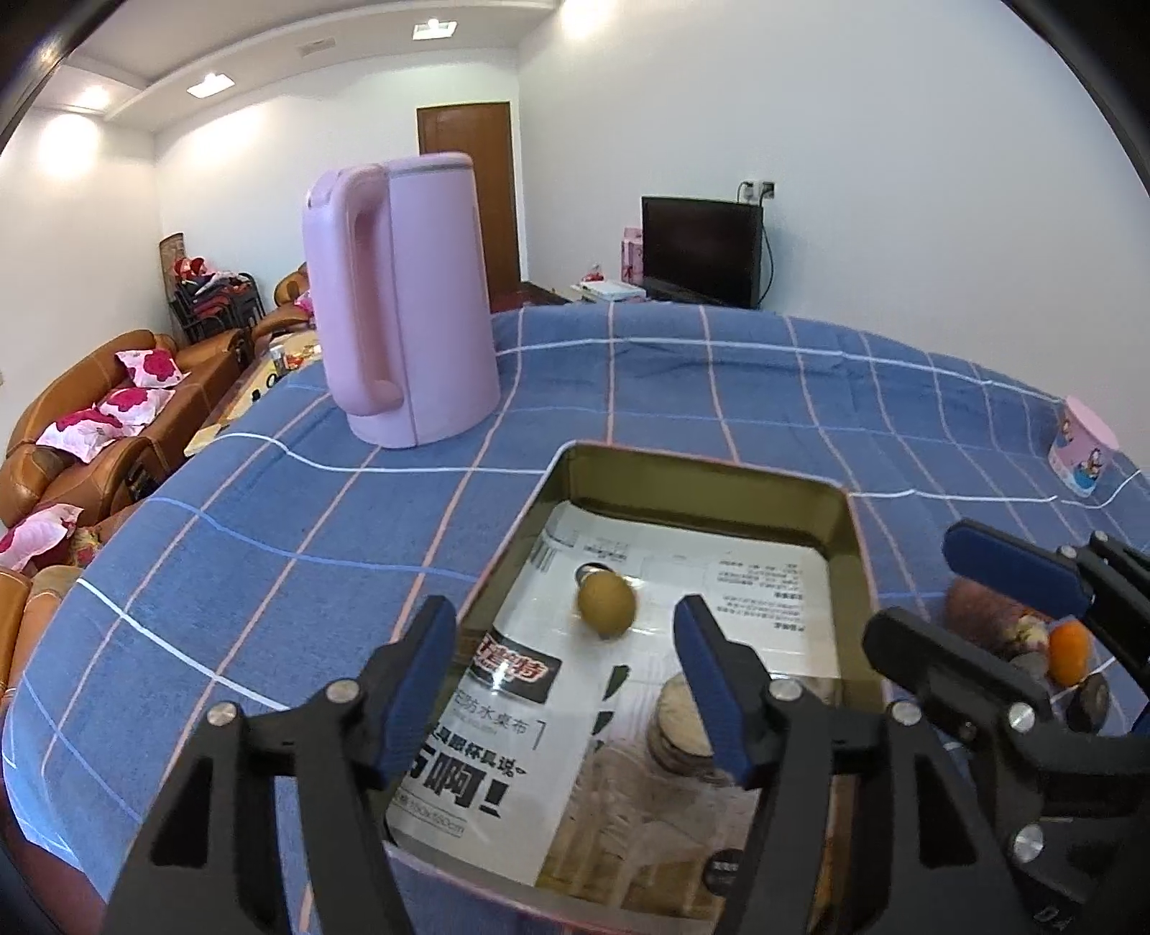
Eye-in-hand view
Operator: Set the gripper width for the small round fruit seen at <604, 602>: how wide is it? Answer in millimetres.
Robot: 28 mm
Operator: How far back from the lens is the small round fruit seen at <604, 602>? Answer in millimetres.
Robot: 175 mm
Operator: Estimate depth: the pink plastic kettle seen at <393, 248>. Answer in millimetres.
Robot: 236 mm
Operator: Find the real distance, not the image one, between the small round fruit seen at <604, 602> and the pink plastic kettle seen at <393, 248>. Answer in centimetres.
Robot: 24.5 cm
